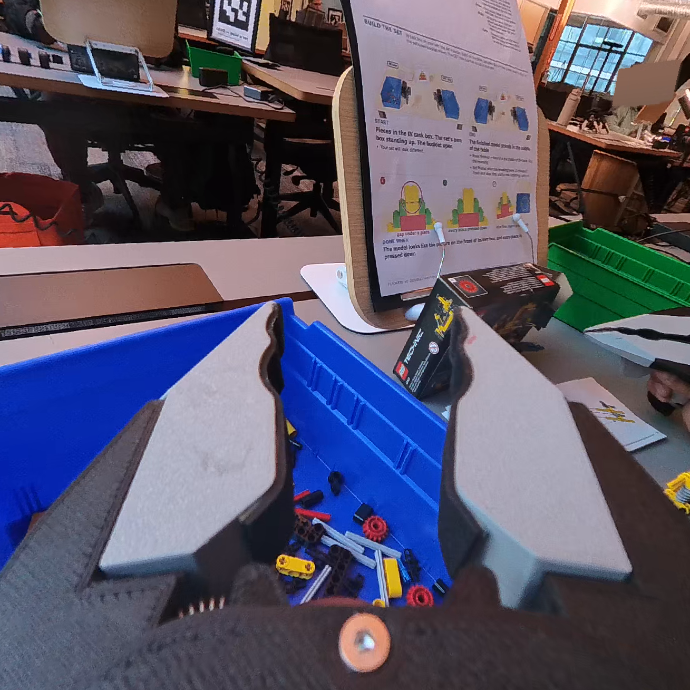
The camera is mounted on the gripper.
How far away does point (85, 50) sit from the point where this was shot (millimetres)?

1368 millimetres

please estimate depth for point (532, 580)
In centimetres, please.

6.1 centimetres

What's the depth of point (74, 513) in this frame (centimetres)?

7.1 centimetres

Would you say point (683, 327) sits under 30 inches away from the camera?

Yes

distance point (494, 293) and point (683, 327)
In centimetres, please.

20.3 centimetres

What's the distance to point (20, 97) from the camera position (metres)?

1.448 metres

